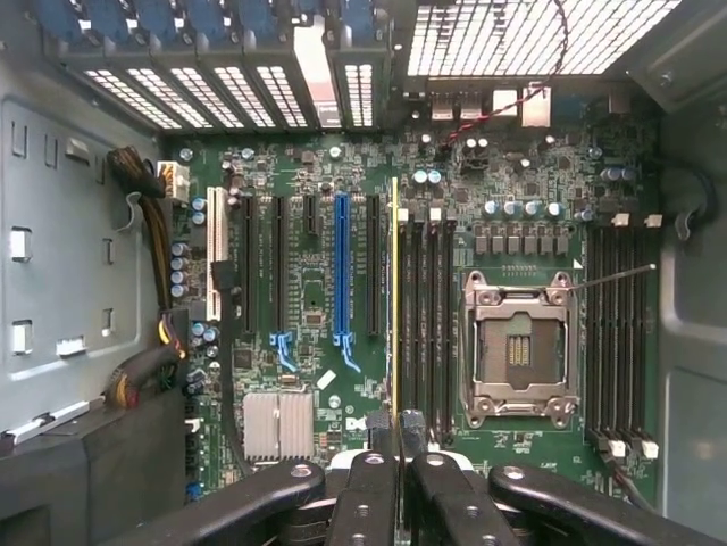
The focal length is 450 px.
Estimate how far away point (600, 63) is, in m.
0.242
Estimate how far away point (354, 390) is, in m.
0.297
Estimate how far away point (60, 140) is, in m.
0.205
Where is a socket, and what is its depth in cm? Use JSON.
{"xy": [517, 347], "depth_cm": 29.1}
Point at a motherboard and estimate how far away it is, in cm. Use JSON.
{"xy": [307, 286], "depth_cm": 29.8}
